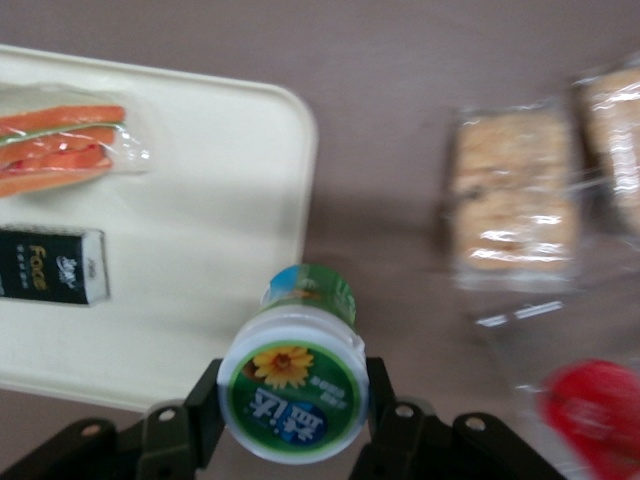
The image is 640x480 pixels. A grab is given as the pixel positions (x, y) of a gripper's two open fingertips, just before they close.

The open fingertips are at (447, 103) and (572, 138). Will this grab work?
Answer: No

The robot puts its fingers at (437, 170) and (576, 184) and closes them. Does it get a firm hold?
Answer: Yes

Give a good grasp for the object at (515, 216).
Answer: [[433, 218], [576, 183]]

